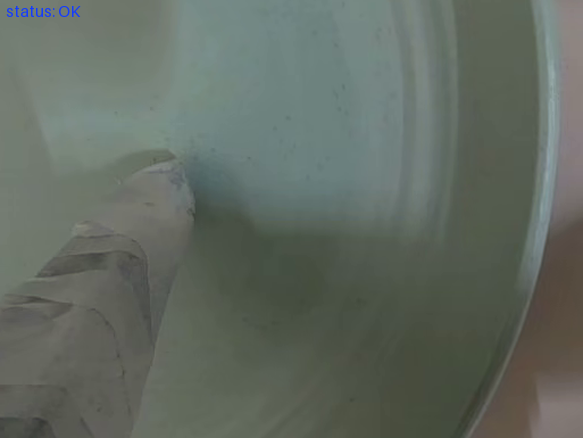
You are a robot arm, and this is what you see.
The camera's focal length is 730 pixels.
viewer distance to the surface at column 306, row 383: 184mm.
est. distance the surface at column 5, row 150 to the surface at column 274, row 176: 74mm.
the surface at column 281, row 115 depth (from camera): 184mm.
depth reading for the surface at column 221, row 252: 193mm.
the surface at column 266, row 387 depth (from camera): 190mm.
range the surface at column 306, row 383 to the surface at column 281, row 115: 67mm.
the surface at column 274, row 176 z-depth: 187mm.
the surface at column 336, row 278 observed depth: 182mm.
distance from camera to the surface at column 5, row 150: 207mm.
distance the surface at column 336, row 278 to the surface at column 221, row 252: 32mm.
